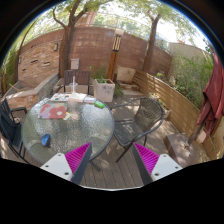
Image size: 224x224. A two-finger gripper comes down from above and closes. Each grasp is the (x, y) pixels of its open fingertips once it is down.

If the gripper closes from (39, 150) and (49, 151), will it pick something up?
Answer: No

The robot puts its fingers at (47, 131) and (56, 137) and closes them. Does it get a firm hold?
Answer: No

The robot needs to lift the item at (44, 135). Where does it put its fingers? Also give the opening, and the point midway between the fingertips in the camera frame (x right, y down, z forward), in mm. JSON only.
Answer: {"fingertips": [[41, 140], [51, 140]], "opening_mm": 75, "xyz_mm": [-386, 169, 375]}

